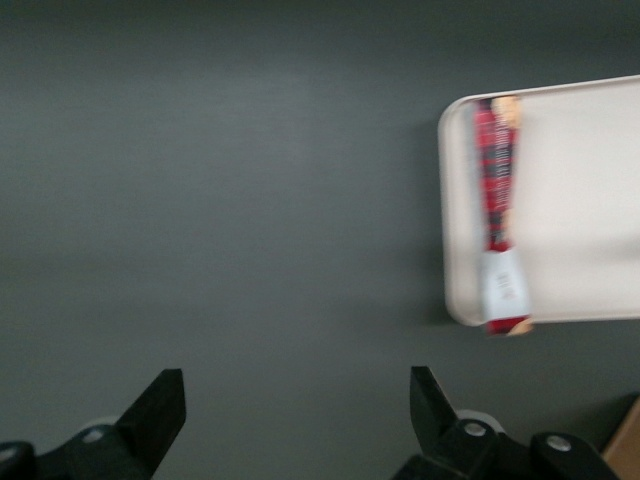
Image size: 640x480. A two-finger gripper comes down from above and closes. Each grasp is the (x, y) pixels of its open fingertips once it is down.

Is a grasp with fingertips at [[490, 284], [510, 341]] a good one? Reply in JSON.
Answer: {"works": true}

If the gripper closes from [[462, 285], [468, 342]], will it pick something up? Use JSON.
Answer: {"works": false, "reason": "misses"}

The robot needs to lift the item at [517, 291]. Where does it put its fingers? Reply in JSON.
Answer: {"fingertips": [[499, 288], [517, 338]]}

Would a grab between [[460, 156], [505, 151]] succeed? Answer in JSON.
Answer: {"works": false, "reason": "finger_hits_object"}

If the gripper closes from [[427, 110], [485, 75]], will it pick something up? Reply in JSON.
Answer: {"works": false, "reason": "misses"}

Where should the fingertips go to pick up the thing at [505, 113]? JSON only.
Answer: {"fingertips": [[470, 164], [520, 157]]}

